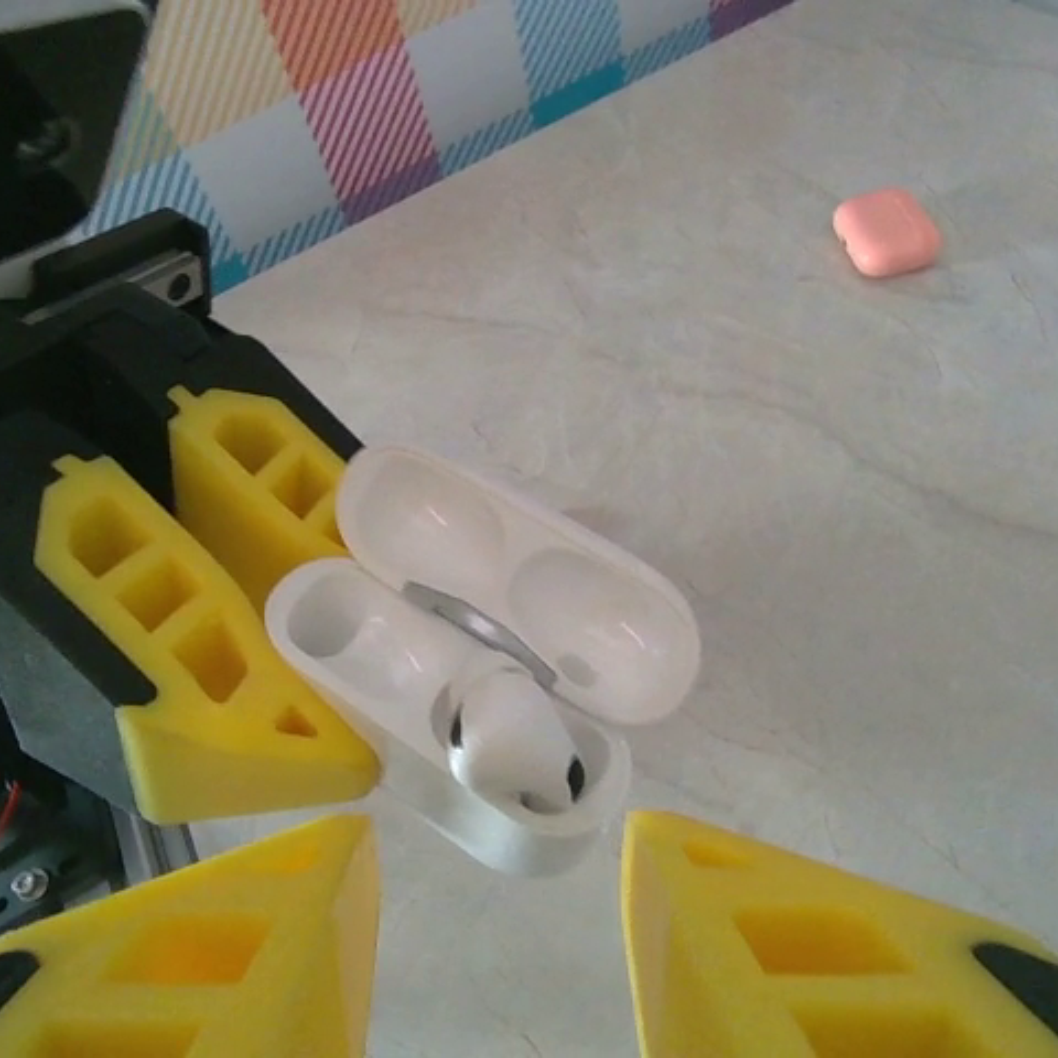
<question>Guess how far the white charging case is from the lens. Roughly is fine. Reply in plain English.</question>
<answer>From the viewpoint of this photo, the white charging case is 13 centimetres away.</answer>
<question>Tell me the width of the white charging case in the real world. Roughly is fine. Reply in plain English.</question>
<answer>Width-wise, the white charging case comes in at 6 centimetres.</answer>
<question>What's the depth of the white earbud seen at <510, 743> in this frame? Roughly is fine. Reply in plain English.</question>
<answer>The distance from the camera to the white earbud seen at <510, 743> is 11 centimetres.</answer>
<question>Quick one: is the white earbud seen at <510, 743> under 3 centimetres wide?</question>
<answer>yes</answer>
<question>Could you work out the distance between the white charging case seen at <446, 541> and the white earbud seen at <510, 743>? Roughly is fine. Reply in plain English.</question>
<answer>Straight-line distance, the white charging case seen at <446, 541> to the white earbud seen at <510, 743>: 4 centimetres.</answer>
